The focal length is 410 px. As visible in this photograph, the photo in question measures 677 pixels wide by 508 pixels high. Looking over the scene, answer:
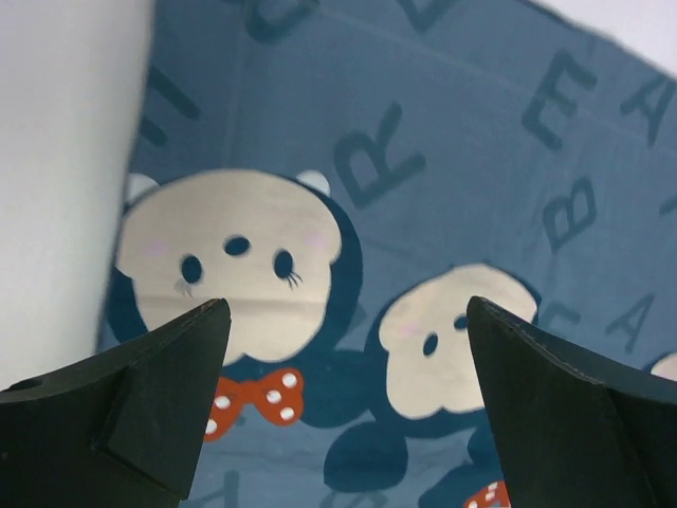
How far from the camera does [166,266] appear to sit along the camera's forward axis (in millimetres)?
243

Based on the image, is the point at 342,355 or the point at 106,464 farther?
the point at 342,355

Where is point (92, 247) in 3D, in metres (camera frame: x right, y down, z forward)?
(-0.141, -0.004, 0.229)

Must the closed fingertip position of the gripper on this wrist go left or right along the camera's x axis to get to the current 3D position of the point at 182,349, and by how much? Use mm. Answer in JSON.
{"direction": "left", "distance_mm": 44}

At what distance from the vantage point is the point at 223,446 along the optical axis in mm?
289

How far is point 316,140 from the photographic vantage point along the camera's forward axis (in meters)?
0.249

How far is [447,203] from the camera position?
28.7 centimetres

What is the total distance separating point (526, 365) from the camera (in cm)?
10.0

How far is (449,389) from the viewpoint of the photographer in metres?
0.337

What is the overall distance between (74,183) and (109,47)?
0.238ft

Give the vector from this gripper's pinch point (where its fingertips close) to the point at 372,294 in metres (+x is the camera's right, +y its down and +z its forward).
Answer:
(0.019, 0.009, 0.140)

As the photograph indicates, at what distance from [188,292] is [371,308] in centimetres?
12.2

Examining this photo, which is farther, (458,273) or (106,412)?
(458,273)

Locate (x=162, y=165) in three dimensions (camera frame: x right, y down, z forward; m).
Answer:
(-0.101, -0.049, 0.228)

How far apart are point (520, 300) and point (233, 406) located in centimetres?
23.4

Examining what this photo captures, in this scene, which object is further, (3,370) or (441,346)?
(441,346)

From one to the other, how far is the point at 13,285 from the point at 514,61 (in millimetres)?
333

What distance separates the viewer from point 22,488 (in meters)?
0.061

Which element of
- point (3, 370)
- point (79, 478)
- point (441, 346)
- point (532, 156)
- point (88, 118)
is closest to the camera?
point (79, 478)

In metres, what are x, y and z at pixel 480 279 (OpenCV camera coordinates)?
(0.104, 0.019, 0.314)

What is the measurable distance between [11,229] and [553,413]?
0.260 meters

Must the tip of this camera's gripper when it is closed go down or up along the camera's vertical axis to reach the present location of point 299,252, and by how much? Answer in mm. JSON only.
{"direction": "up", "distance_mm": 21}

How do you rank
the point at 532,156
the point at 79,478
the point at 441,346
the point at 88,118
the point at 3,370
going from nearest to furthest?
the point at 79,478 → the point at 88,118 → the point at 3,370 → the point at 532,156 → the point at 441,346

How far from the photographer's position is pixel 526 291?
331mm

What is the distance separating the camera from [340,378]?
0.301 m

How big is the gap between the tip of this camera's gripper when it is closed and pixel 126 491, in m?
0.085

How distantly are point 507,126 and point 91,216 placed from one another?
0.268 meters
